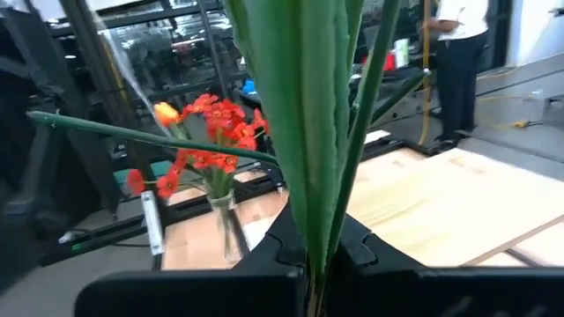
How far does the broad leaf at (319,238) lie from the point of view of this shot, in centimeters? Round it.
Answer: 7
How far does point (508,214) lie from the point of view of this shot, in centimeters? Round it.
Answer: 34
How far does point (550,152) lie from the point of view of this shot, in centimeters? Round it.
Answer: 224
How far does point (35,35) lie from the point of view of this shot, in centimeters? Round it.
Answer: 215
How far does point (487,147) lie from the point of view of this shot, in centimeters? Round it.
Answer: 248
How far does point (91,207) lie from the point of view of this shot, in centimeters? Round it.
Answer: 265
